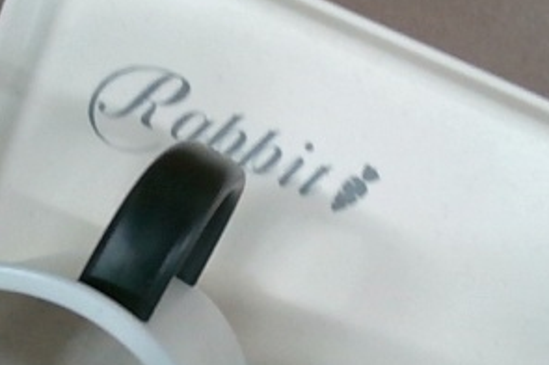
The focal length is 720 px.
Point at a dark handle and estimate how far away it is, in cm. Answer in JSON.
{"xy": [160, 237], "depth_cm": 14.1}
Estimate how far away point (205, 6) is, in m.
0.203
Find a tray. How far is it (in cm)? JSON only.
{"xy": [455, 270], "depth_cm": 20.9}
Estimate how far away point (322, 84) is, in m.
0.204
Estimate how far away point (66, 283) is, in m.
0.134
